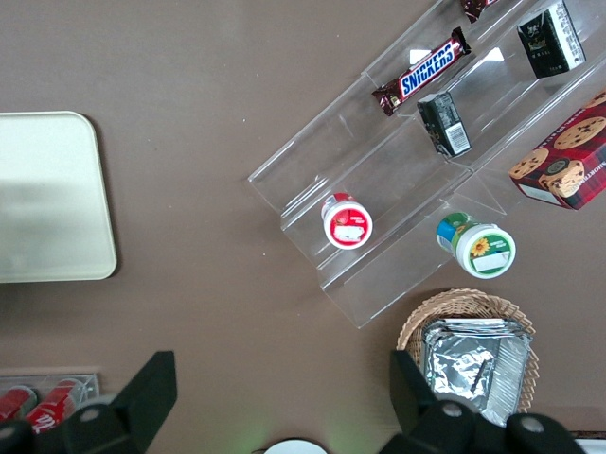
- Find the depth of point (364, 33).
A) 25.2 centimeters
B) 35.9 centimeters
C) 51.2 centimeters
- C) 51.2 centimeters
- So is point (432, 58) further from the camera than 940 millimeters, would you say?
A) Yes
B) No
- B) No
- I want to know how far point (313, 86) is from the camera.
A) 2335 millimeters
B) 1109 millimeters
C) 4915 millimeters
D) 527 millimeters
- D) 527 millimeters
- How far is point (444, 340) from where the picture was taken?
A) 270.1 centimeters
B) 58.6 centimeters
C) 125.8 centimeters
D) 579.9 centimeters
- B) 58.6 centimeters
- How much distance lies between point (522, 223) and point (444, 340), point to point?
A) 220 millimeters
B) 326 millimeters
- A) 220 millimeters
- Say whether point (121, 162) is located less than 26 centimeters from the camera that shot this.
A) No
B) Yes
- A) No
